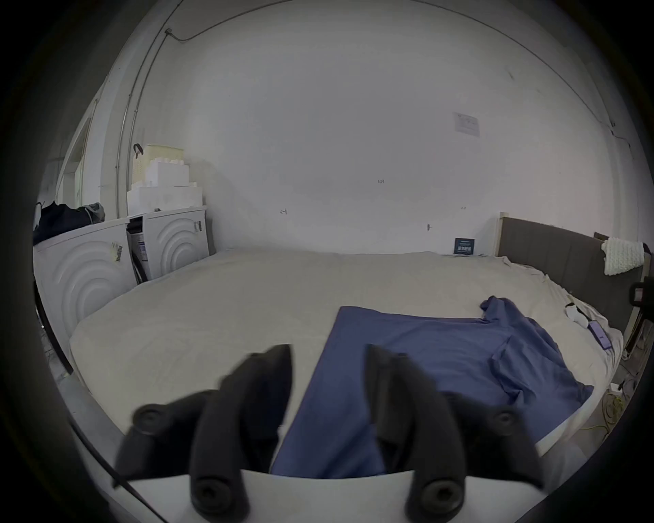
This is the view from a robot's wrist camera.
Input: Distance of the surface at <239, 286> from the lens, in cm?
Output: 67.8
Input: Would you say the surface at <360, 159> lies more than 70 centimetres from where the camera is? Answer yes or no.
Output: Yes.
Input: The surface at <487, 203> is how far from the camera, in cm?
Output: 104.4
Input: The surface at <404, 164> — depth, in cm?
Output: 107.4
Input: Depth check: is the surface at <349, 156> in front of the surface at <213, 267> from the camera's point of view? Answer yes or no.
Output: No.
Input: Now find how far the surface at <487, 203> is from the surface at <349, 156>. Measure in cm.
Output: 104.8
Input: I want to know how far the surface at <418, 173> is from the camera. Measure in cm.
Output: 107.7
Input: Distance between the surface at <360, 159> and the surface at <239, 286> please
Measure in cm.
Output: 101.5
